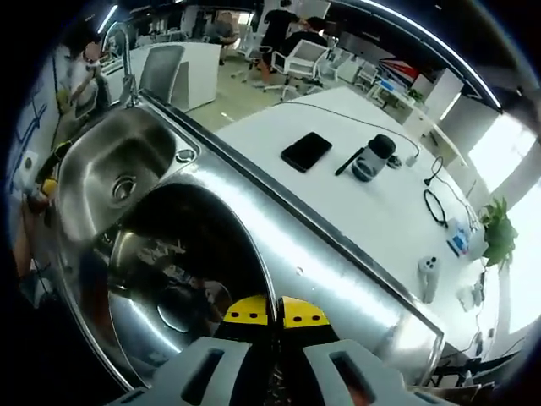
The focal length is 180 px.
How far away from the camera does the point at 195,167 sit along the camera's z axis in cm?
28.4

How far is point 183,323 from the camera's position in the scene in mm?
131

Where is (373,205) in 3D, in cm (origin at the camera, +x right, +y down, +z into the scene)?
(23.7, -0.8, 41.1)

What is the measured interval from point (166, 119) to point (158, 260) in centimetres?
36.3

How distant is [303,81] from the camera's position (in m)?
2.64

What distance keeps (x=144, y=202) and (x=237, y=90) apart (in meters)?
2.58

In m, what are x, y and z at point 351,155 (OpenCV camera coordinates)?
(0.215, -0.159, 0.494)

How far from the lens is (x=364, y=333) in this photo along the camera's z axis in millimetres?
200

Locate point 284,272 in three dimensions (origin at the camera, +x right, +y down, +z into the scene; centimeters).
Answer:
(0.6, 8.6, 22.9)

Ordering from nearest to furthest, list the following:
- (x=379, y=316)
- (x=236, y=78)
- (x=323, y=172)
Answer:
(x=379, y=316), (x=323, y=172), (x=236, y=78)

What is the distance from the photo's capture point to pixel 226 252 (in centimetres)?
14.0

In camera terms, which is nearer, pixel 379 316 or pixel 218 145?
pixel 379 316

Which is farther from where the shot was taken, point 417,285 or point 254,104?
point 254,104

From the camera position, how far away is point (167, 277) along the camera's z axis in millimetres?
150

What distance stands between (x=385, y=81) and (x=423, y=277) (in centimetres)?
352.3

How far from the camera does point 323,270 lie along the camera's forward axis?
0.24m

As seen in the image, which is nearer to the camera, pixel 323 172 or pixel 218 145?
pixel 218 145

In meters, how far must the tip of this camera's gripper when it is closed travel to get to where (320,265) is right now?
0.13

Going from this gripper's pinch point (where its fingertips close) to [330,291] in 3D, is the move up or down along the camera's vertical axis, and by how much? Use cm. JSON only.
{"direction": "down", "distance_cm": 6.3}

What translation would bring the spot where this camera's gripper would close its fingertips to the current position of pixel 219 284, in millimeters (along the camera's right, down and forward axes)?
(-67, 15, 21)

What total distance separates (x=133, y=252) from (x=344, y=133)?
0.65m

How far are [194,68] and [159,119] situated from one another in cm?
152.4

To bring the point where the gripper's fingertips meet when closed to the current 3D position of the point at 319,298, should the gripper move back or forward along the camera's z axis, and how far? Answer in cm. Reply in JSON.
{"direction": "forward", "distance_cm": 9.1}

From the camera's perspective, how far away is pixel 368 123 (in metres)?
0.70

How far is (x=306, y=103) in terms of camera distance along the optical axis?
0.62 meters

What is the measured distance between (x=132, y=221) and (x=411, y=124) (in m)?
3.63

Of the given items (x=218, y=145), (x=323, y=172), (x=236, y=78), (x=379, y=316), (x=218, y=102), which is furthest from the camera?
(x=236, y=78)
